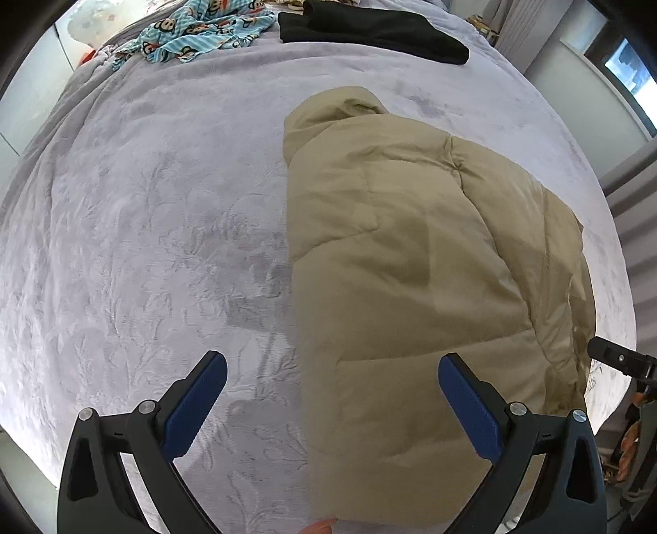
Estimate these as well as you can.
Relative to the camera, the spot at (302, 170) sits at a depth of 18 cm.
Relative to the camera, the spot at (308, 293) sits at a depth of 16 cm.
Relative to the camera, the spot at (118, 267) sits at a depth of 21 cm.
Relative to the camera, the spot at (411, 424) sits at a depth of 12 cm.
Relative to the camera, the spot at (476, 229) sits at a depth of 14 cm.
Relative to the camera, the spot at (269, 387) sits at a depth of 20 cm.
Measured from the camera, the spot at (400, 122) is 17 cm away.
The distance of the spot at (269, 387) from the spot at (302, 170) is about 18 cm.
